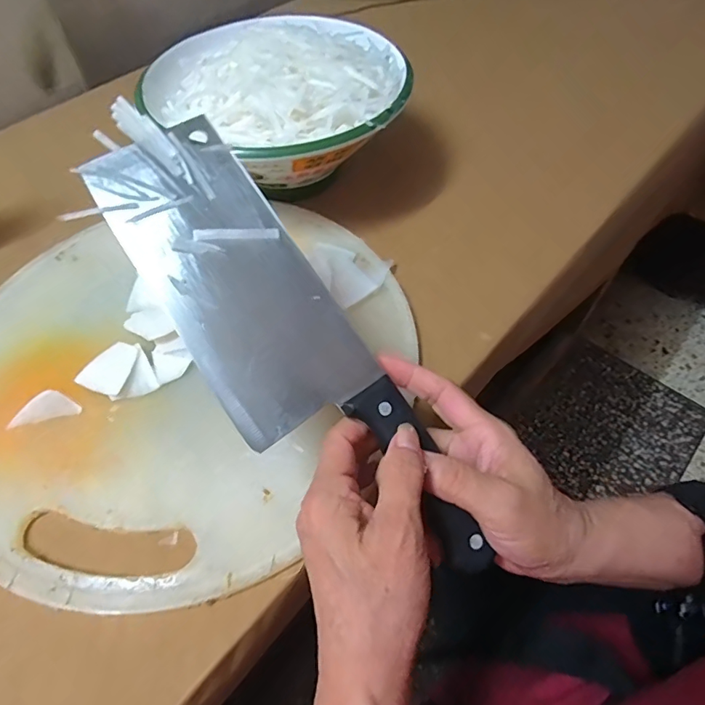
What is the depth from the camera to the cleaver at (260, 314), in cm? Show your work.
Edges: (134, 112), (453, 567)
Actual span parallel to the image plane ≈ 29.7 cm
Span in pixels = √((453 − 134)² + (567 − 112)²) = 556 px
Focal length ≈ 480 px
Depth = focal length × actual span ÷ span in pixels = 480 × 29.7 ÷ 556 = 25.6 cm
